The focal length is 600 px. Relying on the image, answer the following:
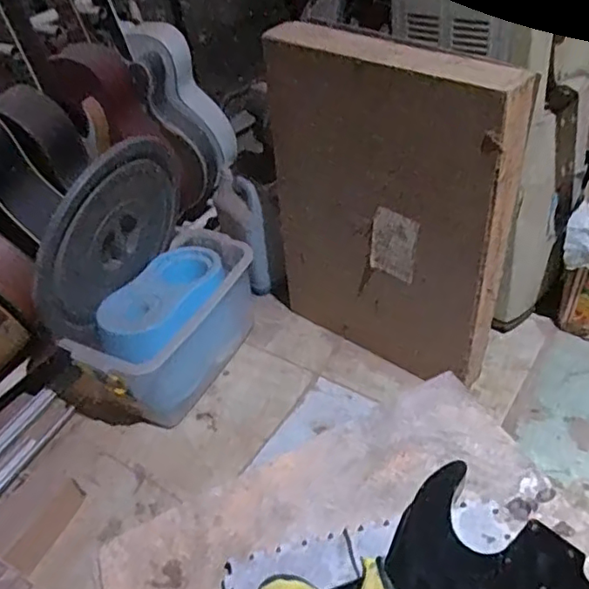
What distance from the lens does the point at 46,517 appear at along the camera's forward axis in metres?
1.151

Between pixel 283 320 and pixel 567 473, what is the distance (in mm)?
706

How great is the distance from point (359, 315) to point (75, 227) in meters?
0.621

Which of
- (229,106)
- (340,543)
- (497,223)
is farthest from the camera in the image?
(229,106)

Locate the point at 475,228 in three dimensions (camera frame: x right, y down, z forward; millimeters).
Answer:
(297, -108, 993)

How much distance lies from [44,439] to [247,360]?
47.2 cm

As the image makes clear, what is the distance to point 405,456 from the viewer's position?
0.741 m

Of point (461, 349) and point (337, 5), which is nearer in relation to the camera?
point (461, 349)

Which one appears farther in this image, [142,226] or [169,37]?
[169,37]

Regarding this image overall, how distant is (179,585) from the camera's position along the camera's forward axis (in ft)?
2.169

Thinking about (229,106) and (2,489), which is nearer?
(2,489)

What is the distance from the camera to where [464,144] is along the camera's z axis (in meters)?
0.934

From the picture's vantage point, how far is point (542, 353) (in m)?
1.349

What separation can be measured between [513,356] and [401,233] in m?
0.445

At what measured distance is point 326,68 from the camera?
1.070 meters

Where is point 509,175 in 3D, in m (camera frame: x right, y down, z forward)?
(0.339, -0.188, 0.954)

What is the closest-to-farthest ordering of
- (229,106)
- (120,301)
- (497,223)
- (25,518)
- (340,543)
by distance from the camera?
(340,543) < (497,223) < (25,518) < (120,301) < (229,106)

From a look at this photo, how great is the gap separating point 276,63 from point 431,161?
0.368m

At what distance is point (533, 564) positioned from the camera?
0.578m

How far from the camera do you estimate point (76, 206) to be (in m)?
1.080

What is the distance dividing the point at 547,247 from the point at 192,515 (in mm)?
934

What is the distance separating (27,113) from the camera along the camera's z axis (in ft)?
4.443

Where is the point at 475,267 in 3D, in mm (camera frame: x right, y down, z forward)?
(311, -47, 1037)
